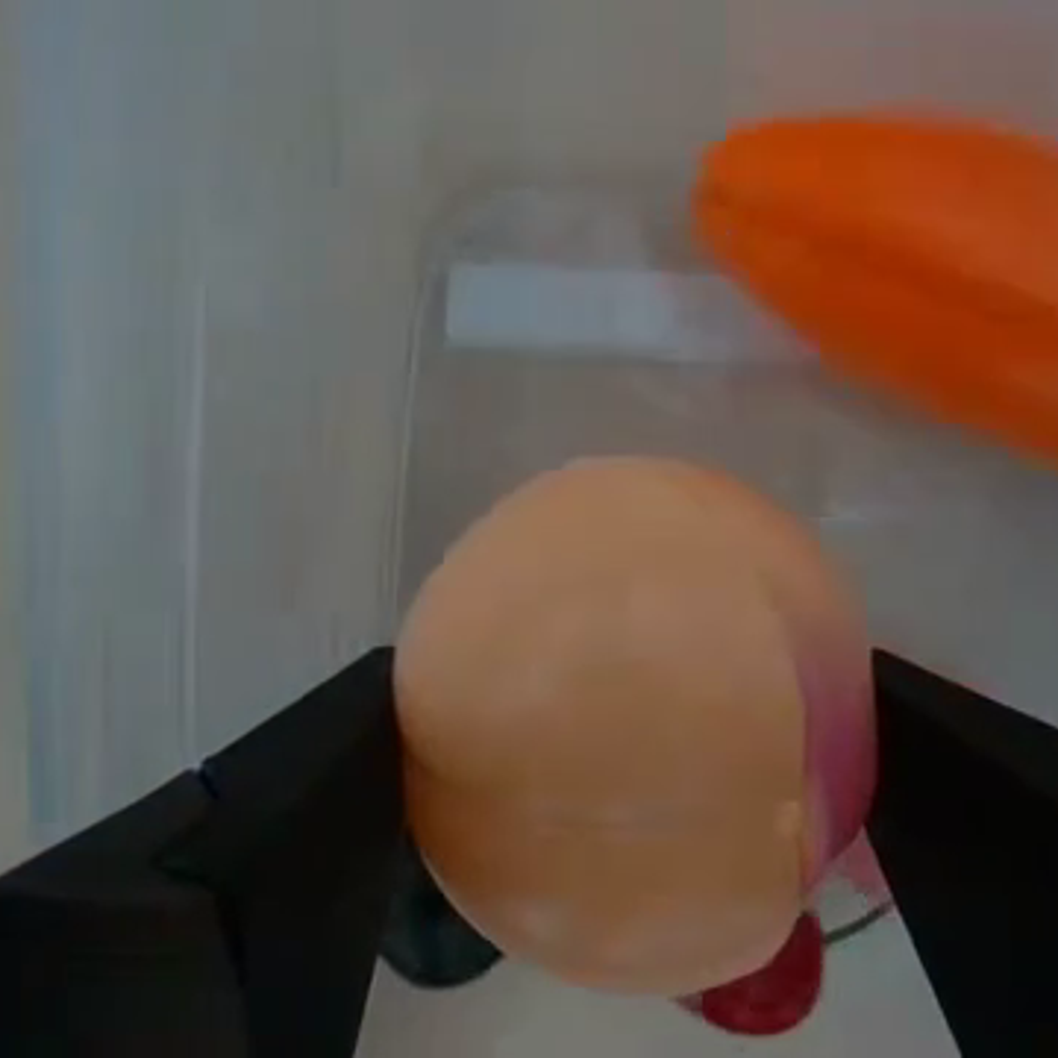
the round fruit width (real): 4.7 cm
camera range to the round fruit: 8.0 cm
